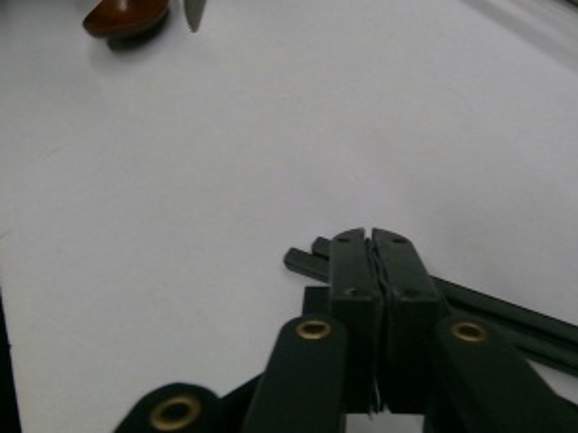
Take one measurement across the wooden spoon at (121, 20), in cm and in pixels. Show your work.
True size ≈ 3.7 cm
Edge pixels: (85, 20), (160, 20)
Size in the image = 160 − 85 = 75 px
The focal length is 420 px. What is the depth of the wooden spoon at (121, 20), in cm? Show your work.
Distance = focal length × true size ÷ size in the image = 420 × 3.7 ÷ 75 = 20.7 cm
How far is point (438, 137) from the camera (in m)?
0.16
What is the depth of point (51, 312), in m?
0.14
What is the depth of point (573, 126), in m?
0.15
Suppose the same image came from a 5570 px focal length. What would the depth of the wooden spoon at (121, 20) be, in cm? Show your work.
Distance = focal length × true size ÷ size in the image = 5570 × 3.7 ÷ 75 = 274.8 cm
